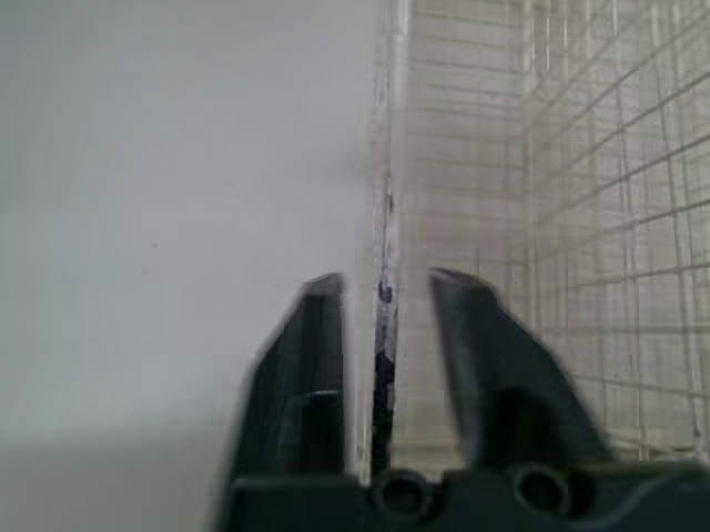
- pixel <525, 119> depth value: 8.1in
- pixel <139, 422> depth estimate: 6.6in
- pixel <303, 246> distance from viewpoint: 7.3in
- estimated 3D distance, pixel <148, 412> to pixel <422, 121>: 6.8in
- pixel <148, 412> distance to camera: 6.6in
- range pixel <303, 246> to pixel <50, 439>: 4.9in
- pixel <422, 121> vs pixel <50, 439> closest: pixel <50, 439>
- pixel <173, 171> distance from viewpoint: 7.2in
